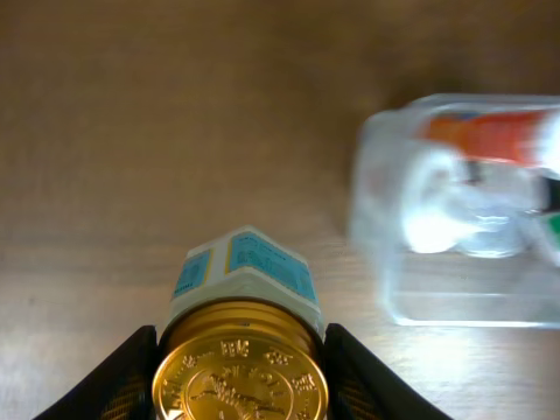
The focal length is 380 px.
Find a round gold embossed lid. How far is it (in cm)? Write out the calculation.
Pixel: (237, 372)
Opposite edges: (165, 360), (313, 360)
Size in the image = 313 - 165 = 148 px
Physical size ~ 3.0 cm
Distance from the camera = focal length * physical size / size in the image = 380 * 3.0 / 148 = 7.7 cm
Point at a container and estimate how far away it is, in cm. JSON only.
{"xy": [442, 289], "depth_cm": 33.2}
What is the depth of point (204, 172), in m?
0.301
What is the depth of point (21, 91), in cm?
28.2
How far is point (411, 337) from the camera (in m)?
0.344
